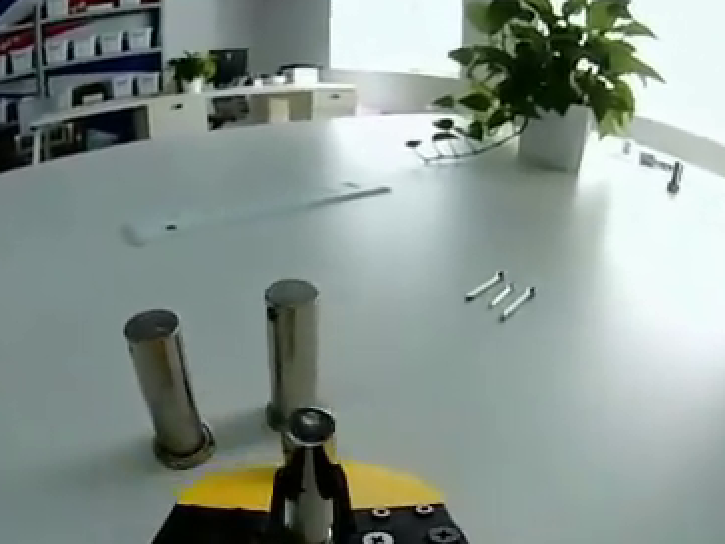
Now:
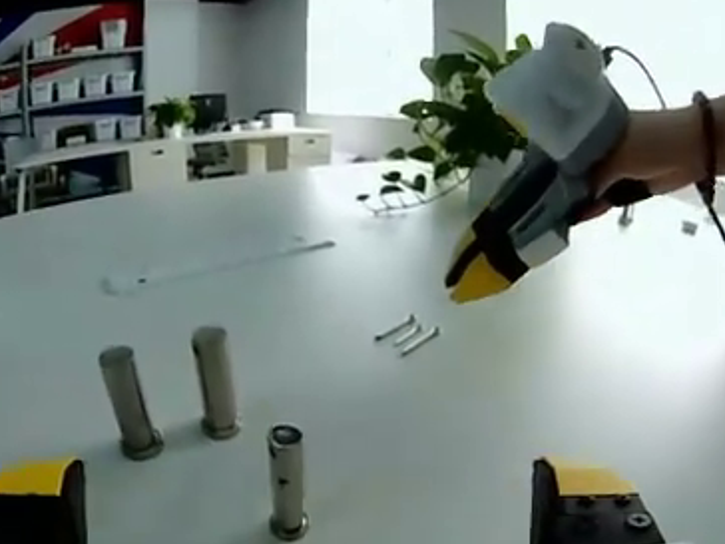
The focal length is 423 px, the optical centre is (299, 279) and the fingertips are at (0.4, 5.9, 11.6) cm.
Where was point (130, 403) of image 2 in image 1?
[172, 390]
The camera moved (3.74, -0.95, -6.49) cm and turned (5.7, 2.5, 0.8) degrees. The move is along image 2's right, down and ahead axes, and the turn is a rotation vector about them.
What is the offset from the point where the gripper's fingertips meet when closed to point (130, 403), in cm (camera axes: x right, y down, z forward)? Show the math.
Match in image 1: (172, 390)
Lens distortion: too large to triangulate
Depth: about 19.9 cm
Right of the camera: about -8.7 cm
Down from the camera: about 6.4 cm
From the fingertips = (right, down, depth) - fingertips = (-8.7, 6.4, 19.9) - (0.4, 5.9, 11.6) = (-9.1, 0.5, 8.3) cm
Between the fingers? no
